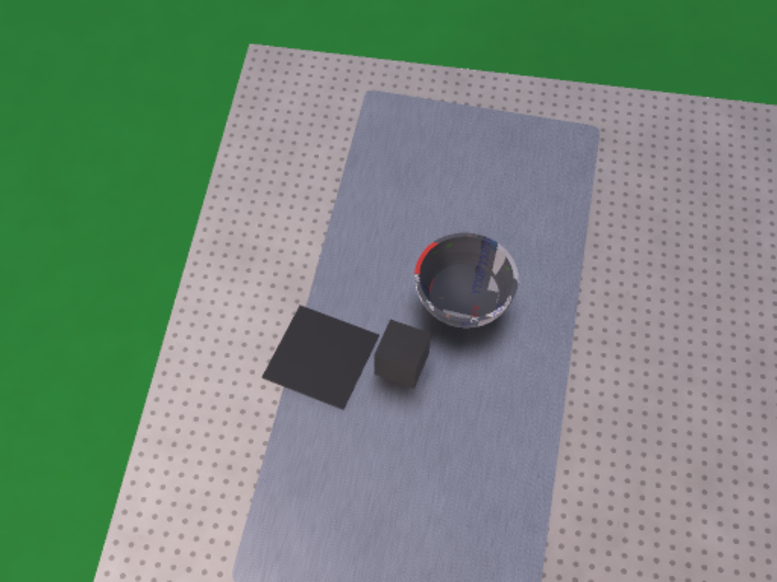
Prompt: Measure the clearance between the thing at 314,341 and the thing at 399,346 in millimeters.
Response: 10

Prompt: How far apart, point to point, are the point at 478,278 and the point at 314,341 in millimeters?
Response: 171

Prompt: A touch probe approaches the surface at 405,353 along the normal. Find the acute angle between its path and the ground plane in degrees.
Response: 90

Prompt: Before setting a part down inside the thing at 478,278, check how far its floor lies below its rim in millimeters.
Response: 32

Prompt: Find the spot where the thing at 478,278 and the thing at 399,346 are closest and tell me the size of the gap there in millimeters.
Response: 22

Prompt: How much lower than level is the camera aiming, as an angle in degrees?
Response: 60

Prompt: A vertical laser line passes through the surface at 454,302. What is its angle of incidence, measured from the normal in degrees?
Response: 0

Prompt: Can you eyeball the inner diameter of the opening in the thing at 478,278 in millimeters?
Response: 88

